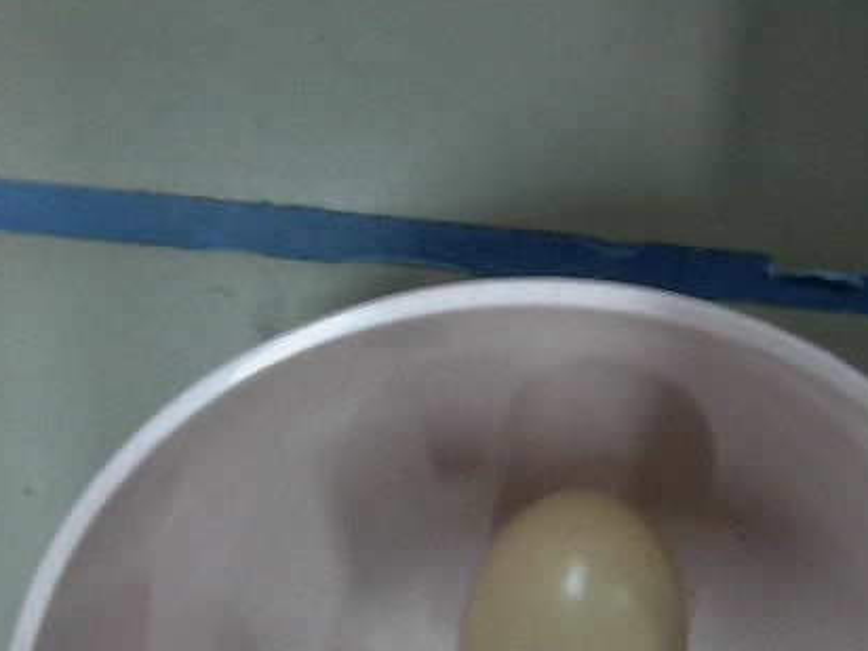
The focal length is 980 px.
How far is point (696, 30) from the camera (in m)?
0.177
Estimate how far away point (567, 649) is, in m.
0.168
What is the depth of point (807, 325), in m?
0.192
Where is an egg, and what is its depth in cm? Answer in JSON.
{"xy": [571, 645], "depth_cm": 16.8}
